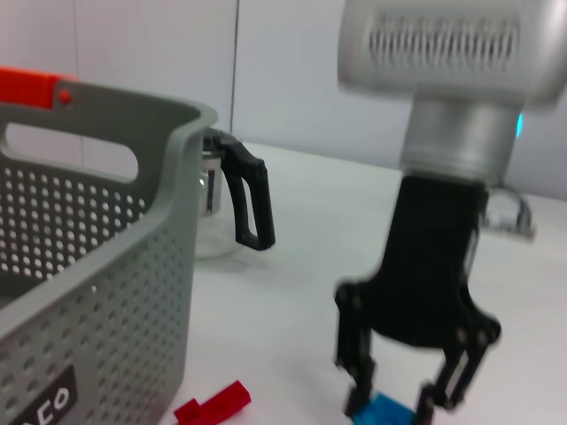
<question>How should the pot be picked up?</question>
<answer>By its black handle</answer>
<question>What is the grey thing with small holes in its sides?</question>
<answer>A plastic basket</answer>
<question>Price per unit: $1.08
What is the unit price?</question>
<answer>The unit price is $1.08.</answer>
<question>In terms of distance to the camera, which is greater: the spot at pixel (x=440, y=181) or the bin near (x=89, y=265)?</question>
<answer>Looking at the spot at pixel (x=440, y=181) and the bin near (x=89, y=265), the one further back is the spot at pixel (x=440, y=181).</answer>
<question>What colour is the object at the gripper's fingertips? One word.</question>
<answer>Blue</answer>
